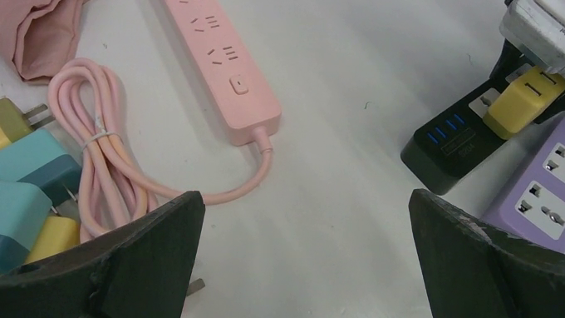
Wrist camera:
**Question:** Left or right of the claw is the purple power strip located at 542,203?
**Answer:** Right

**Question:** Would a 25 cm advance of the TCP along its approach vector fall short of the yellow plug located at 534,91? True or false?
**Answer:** False

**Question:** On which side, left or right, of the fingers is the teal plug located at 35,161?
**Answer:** Left

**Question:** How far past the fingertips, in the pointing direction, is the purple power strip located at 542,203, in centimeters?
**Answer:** ~5.1 cm

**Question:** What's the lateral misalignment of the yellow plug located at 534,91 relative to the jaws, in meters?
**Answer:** Right: 0.156 m

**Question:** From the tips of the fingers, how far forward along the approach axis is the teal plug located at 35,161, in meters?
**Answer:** ~0.062 m

